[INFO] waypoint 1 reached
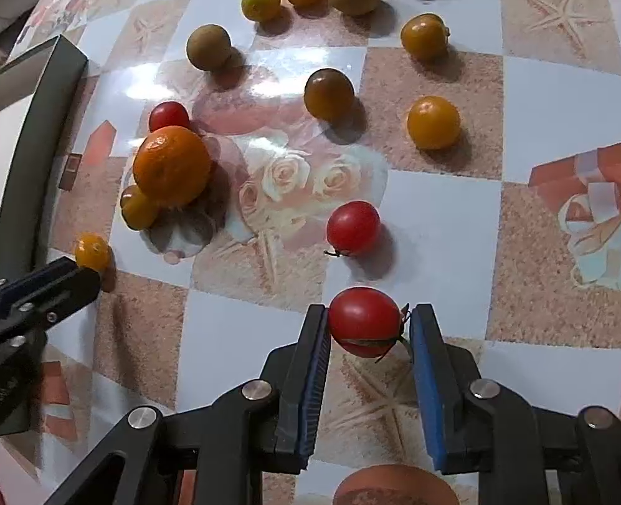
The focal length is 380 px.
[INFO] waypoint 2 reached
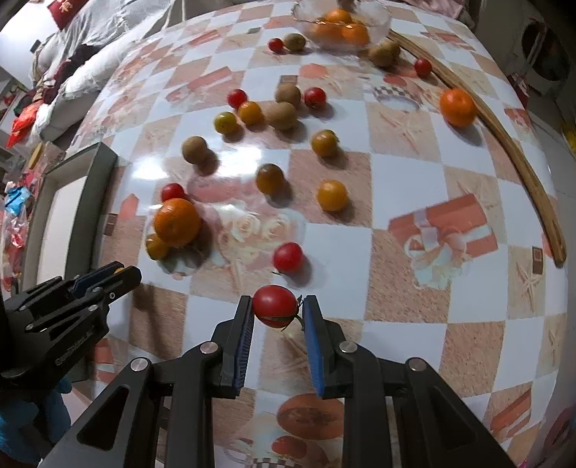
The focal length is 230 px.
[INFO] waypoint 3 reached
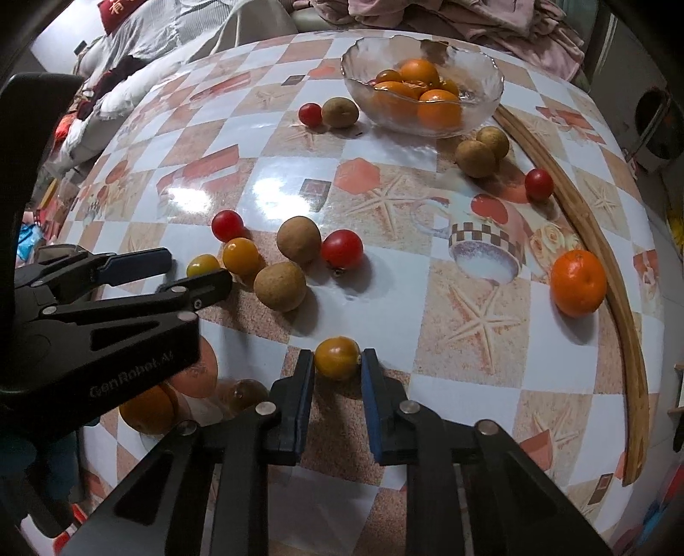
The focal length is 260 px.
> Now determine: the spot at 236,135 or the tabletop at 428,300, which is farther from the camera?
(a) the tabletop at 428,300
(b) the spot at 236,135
(b)
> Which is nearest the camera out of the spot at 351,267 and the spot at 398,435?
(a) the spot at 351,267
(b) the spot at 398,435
(b)
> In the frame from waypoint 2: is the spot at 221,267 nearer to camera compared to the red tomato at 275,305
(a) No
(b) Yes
(a)
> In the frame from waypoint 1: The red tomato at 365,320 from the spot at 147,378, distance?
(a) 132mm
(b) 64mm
(a)
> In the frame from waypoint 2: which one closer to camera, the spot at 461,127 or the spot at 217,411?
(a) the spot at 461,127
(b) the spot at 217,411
(b)
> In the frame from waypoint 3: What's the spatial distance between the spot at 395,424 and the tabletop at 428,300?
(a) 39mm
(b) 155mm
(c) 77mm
(c)
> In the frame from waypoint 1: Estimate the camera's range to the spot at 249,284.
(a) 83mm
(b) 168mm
(b)
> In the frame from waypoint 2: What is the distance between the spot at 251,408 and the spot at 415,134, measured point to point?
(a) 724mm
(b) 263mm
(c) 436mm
(b)
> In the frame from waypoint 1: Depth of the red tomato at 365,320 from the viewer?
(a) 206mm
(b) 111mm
(b)
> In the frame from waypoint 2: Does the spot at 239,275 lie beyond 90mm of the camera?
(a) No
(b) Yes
(b)
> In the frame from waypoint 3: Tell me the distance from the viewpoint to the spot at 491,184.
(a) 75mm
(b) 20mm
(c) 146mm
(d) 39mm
(c)
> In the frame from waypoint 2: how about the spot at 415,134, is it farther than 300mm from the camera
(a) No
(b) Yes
(a)
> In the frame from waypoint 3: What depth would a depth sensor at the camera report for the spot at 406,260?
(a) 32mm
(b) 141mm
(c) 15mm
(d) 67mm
(b)
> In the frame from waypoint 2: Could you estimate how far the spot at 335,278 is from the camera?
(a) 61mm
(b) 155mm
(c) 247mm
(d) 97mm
(b)
